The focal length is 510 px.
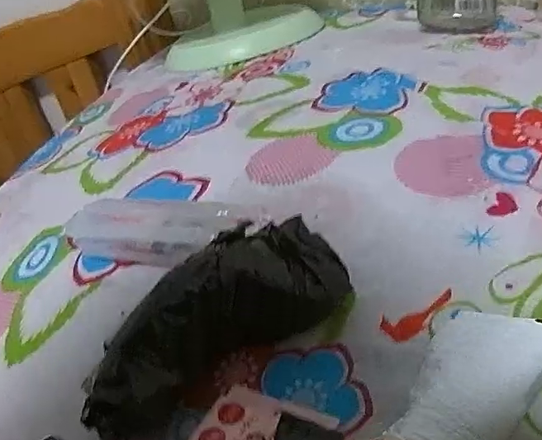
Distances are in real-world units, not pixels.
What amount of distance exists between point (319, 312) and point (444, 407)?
0.064 metres

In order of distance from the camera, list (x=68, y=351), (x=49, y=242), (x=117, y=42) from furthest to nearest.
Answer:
(x=117, y=42)
(x=49, y=242)
(x=68, y=351)

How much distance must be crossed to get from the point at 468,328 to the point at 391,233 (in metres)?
0.080

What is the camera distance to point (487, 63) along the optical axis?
1.173 feet

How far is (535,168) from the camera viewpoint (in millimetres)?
228

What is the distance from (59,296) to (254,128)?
6.35 inches

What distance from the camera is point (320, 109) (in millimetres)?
335

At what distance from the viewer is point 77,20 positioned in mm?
668

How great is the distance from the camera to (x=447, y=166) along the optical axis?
24.4 cm

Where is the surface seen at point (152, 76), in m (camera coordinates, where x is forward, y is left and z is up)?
(0.542, 0.134, 0.163)

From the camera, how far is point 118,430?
151 mm

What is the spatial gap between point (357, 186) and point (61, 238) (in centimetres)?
17.7

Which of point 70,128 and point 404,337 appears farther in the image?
point 70,128

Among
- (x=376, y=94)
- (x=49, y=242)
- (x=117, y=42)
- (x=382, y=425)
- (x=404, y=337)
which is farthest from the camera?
(x=117, y=42)

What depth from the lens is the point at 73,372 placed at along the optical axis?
0.198 meters

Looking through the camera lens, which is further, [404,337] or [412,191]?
[412,191]

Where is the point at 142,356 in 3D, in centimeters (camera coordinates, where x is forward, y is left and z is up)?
(15.1, 4.1, -3.9)

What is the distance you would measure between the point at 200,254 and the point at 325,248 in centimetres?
4.4

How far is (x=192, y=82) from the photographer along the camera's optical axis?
1.548 ft

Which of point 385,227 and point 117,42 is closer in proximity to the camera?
point 385,227

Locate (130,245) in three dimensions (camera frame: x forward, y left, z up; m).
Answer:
(0.238, 0.067, -0.009)

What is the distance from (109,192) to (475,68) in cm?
26.8

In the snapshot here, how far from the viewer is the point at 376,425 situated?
13.9 cm
